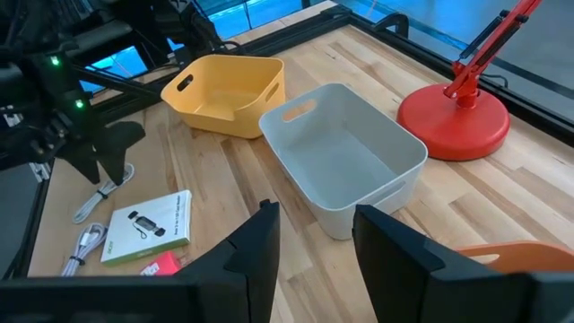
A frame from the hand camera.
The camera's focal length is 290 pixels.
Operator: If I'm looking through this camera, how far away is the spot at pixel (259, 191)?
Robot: 42.2 centimeters.
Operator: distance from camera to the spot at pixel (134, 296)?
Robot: The depth is 3.5 centimeters.
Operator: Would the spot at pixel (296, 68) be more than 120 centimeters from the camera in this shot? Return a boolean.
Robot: False
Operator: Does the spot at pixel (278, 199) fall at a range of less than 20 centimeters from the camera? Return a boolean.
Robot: False
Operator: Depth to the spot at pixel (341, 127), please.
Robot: Estimated at 46.9 centimeters.
